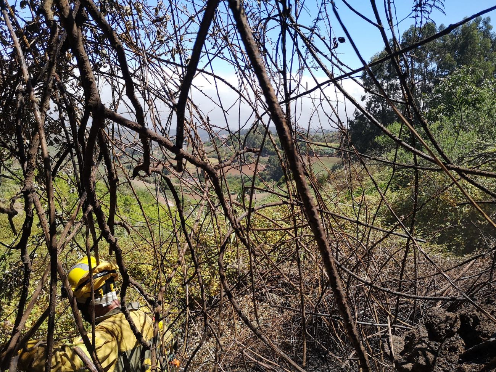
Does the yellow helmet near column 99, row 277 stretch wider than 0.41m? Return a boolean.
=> False
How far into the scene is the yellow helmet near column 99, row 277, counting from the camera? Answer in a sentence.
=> Along the camera's viewing axis, the yellow helmet near column 99, row 277 is 73.5in out.
